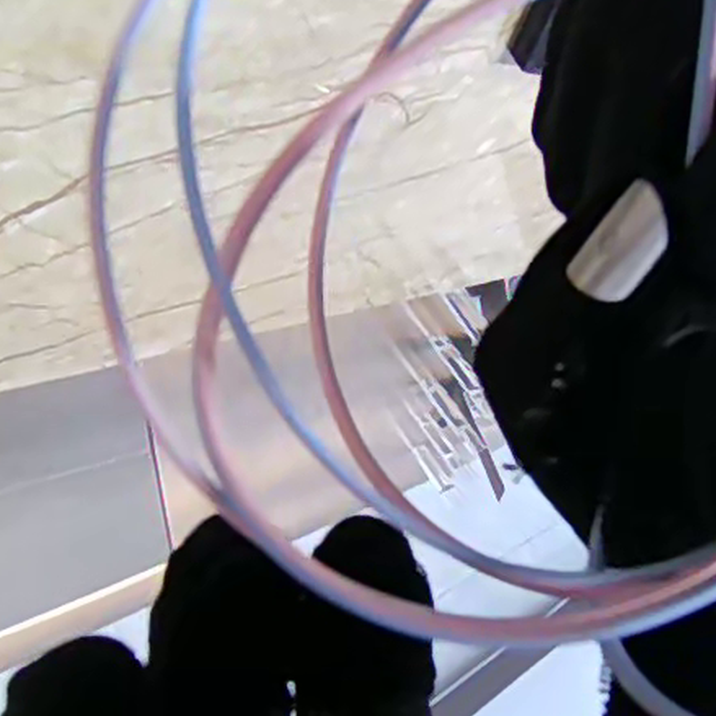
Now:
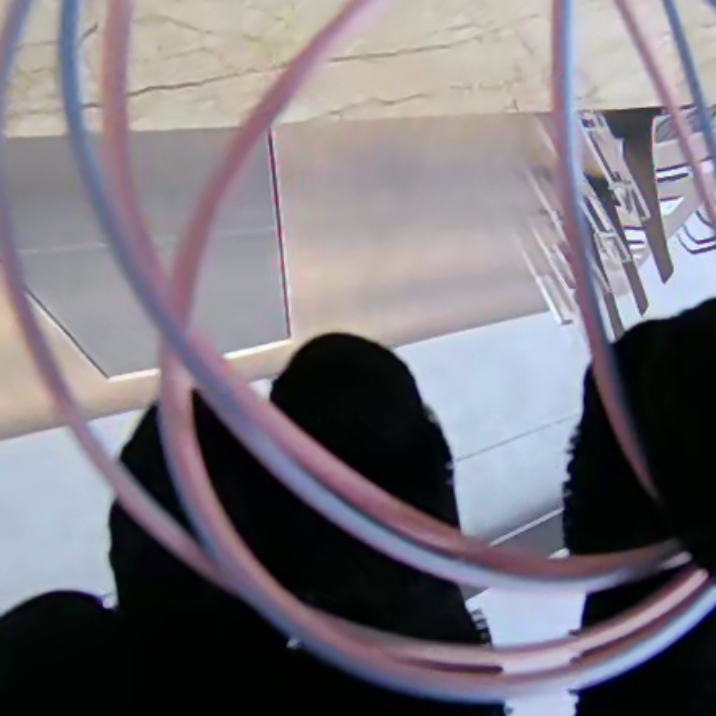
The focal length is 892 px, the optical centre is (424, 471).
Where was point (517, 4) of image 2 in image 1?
[354, 235]
